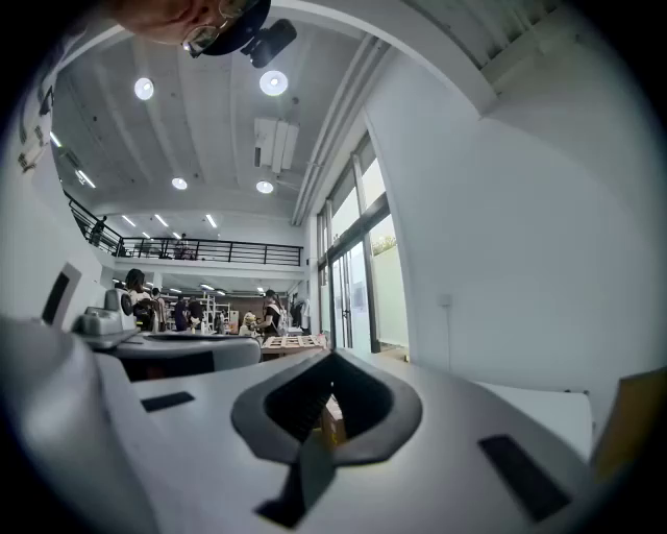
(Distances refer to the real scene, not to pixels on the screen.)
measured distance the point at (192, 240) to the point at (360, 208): 5.57 m.
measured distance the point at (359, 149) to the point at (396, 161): 2.08 m.
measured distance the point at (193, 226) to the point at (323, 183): 4.99 m.
